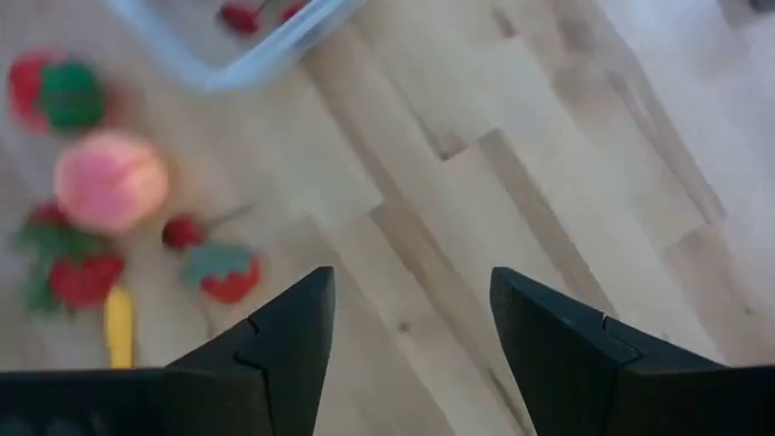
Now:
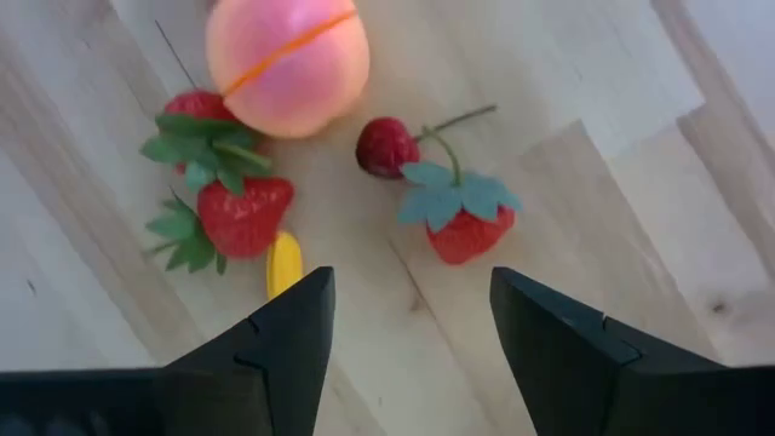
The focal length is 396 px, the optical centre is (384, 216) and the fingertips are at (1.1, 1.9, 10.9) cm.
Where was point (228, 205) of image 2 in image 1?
[74, 272]
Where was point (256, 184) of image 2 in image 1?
[94, 259]
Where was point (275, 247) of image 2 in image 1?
[108, 301]
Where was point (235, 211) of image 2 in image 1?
[79, 275]
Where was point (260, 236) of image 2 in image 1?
[98, 292]
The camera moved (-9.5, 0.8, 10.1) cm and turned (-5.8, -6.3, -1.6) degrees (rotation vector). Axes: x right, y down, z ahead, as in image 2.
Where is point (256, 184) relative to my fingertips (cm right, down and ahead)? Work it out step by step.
Match in image 1: (94, 259)
Lens distortion: small
Corrected for the turn = (94, 259) rotated by (5.8, 6.3, 1.6) degrees = (157, 210)
Disparity in x = 157 - 256 = -99 px
Pixels from centre = 157 - 384 = -227 px
Depth = (focal length * move right - pixels from centre * move ahead) / disparity = (396 * (-9.5) - (-227) * 10.1) / (-99) = (-3762 - (-2292.7)) / (-99) = -1469.3 / (-99) = 14.8 cm
Right of the camera = (x - centre x) * depth / focal length = (256 - 384) * 14.8 / 396 = -4.8 cm
Down from the camera = (y - centre y) * depth / focal length = (184 - 216) * 14.8 / 396 = -1.2 cm
Offset = (right, down, depth) - fingertips = (-4.8, -1.2, 14.8) - (1.1, 1.9, 10.9) = (-5.9, -3.1, 3.9) cm
Would closing now pinch that exact spot? no
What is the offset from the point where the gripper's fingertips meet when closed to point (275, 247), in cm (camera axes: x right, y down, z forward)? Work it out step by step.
Match in image 1: (108, 301)
Lens distortion: small
Corrected for the turn = (108, 301) rotated by (5.8, 6.3, 1.6) degrees = (170, 249)
Disparity in x = 170 - 275 = -105 px
Pixels from centre = 170 - 384 = -214 px
Depth = (focal length * move right - pixels from centre * move ahead) / disparity = (396 * (-9.5) - (-214) * 10.1) / (-105) = (-3762 - (-2161.4)) / (-105) = -1600.6 / (-105) = 15.2 cm
Right of the camera = (x - centre x) * depth / focal length = (275 - 384) * 15.2 / 396 = -4.2 cm
Down from the camera = (y - centre y) * depth / focal length = (247 - 216) * 15.2 / 396 = 1.2 cm
Offset = (right, down, depth) - fingertips = (-4.2, 1.2, 15.2) - (1.1, 1.9, 10.9) = (-5.3, -0.7, 4.3) cm
Would closing now pinch that exact spot? no
